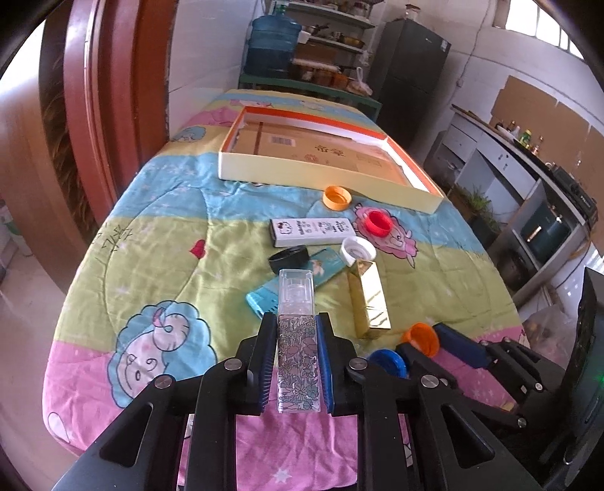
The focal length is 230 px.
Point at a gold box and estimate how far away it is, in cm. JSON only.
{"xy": [372, 321], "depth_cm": 14.6}
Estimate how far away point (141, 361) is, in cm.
10.8
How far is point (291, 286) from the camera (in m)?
0.129
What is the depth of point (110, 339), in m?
0.109
